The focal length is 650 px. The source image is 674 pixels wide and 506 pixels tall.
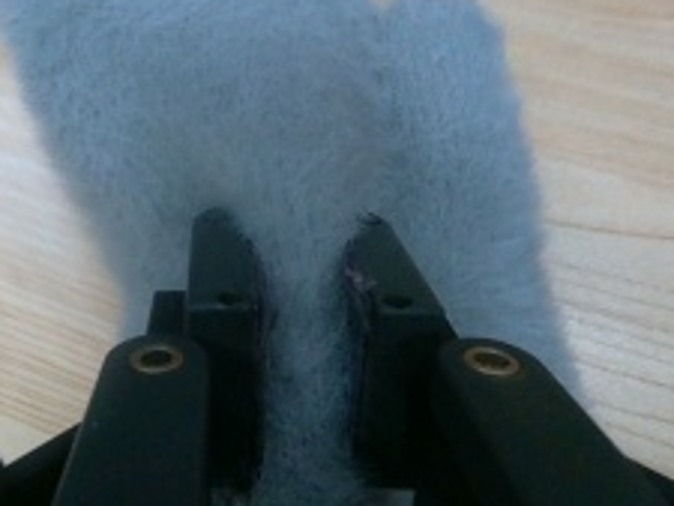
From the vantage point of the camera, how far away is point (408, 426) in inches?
3.23

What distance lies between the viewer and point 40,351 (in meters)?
0.12

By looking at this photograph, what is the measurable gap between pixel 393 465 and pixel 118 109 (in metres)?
0.07

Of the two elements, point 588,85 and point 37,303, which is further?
point 588,85

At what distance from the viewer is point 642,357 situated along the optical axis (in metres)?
0.15

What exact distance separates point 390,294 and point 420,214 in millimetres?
39

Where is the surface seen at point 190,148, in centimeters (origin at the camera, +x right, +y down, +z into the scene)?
(-2.4, -1.7, 10.2)

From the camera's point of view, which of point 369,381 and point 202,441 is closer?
point 202,441

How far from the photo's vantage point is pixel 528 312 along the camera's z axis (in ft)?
0.42

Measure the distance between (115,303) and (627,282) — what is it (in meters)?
0.11

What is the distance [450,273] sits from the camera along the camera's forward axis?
120 mm

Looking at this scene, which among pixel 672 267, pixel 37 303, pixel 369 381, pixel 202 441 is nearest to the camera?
pixel 202 441

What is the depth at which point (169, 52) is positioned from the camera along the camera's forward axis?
0.334 ft

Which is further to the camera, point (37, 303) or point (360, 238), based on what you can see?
point (37, 303)

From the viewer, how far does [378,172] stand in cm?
11.3

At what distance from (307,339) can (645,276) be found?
9.6cm

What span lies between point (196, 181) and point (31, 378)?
0.06m

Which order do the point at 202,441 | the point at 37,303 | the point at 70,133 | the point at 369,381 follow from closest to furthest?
the point at 202,441, the point at 369,381, the point at 70,133, the point at 37,303

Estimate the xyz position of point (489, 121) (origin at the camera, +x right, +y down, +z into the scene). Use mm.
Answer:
(30, -27, 140)

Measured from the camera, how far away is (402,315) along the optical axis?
79 mm

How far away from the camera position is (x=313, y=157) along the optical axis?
0.10 m

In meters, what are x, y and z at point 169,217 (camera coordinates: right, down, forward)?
(-0.027, -0.006, 0.103)

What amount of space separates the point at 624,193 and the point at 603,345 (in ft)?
0.12
